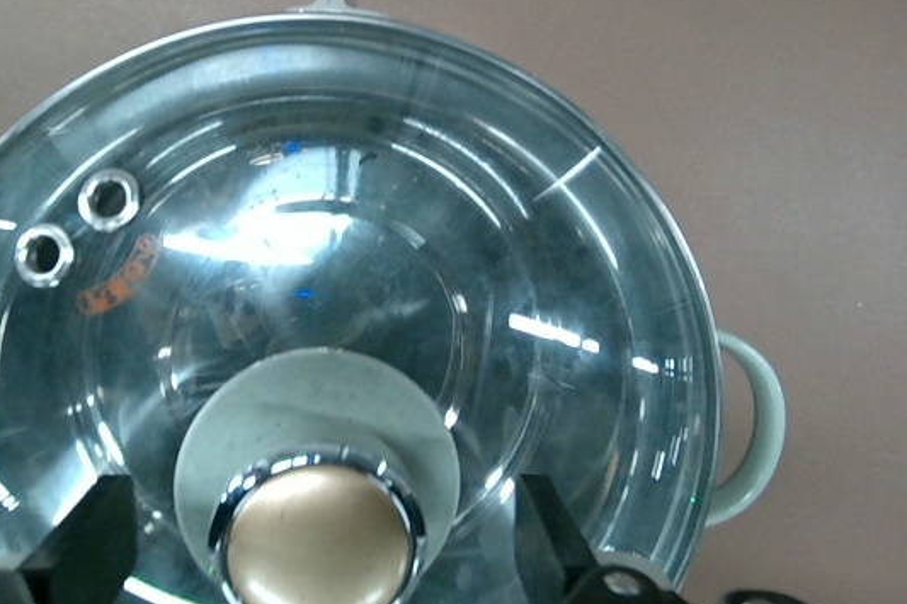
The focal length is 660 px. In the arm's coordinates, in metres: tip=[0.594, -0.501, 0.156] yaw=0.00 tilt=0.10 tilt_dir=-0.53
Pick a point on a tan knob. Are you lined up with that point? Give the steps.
Tan knob: pixel (319, 543)
Where the gripper would land: (326, 489)
Gap right in the picture ≈ -0.002 m
Gap up in the picture ≈ 0.006 m (measured in the arm's xy plane; from this camera angle, the point appears below the landing spot)
Picture right, in the arm's axes = (cos(yaw), sin(yaw)) = (cos(0.00), sin(0.00)) = (1.000, 0.000)
Picture up, in the arm's axes = (-sin(yaw), cos(yaw)) = (0.000, 1.000)
Move = gap right × picture right + gap up × picture up = -0.002 × (1.000, 0.000) + 0.006 × (0.000, 1.000) = (-0.002, 0.006) m
New position = tip + move = (0.594, -0.501) + (-0.002, 0.006) = (0.592, -0.495) m
Distance to move = √((-0.002)² + 0.006²) = 0.006 m
Lined up (within 0.02 m)? 0.006 < 0.02, so yes
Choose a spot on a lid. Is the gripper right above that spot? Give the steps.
Lid: pixel (349, 186)
Where the gripper would land: (326, 489)
Gap right in the picture ≈ 0.010 m
Gap up in the picture ≈ 0.073 m
Picture right, in the arm's axes = (cos(yaw), sin(yaw)) = (cos(0.00), sin(0.00)) = (1.000, 0.000)
Picture up, in the arm's axes = (-sin(yaw), cos(yaw)) = (0.000, 1.000)
Move = gap right × picture right + gap up × picture up = 0.010 × (1.000, 0.000) + 0.073 × (0.000, 1.000) = (0.010, 0.073) m
New position = tip + move = (0.594, -0.501) + (0.010, 0.073) = (0.604, -0.428) m
Distance to move = √(0.010² + 0.073²) = 0.074 m
Lined up (within 0.02 m)? 0.074 ≥ 0.02, so no
